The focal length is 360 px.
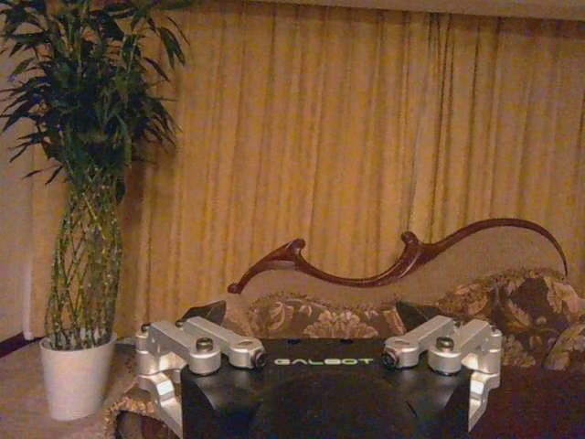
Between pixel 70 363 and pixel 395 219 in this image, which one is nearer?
pixel 70 363

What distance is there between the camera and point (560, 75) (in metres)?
2.289

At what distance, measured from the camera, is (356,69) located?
2.304m

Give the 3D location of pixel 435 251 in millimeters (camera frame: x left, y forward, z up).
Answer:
(-727, 1843, -141)

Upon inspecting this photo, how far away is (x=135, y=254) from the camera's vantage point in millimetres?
2377

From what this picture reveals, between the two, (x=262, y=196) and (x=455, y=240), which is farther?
(x=262, y=196)

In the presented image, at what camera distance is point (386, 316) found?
1600 millimetres

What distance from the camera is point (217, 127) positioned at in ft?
7.675

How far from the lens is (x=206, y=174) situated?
2.360 meters

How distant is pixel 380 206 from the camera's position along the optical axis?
2.330 metres

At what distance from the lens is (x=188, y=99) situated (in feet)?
7.660

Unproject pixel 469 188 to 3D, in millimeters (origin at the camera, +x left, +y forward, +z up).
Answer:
(-1137, 2322, 231)

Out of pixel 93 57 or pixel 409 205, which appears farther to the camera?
pixel 409 205

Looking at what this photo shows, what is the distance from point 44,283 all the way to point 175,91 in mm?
1547

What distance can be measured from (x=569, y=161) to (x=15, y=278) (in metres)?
3.660

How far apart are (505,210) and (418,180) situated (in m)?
0.611

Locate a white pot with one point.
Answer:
(78, 374)

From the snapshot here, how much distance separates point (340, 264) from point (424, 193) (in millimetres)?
714
